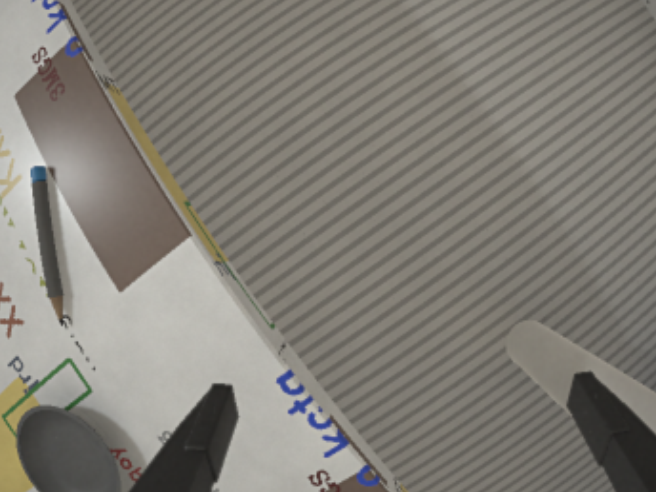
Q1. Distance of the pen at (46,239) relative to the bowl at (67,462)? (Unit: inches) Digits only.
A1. 5.5

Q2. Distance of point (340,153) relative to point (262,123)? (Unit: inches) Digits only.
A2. 6.2

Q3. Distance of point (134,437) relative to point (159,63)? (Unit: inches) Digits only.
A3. 31.7

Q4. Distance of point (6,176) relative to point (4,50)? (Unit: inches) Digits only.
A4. 3.3

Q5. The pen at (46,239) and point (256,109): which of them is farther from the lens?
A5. point (256,109)

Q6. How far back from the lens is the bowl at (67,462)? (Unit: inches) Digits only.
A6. 9.6

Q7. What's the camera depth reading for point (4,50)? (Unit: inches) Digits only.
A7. 9.3

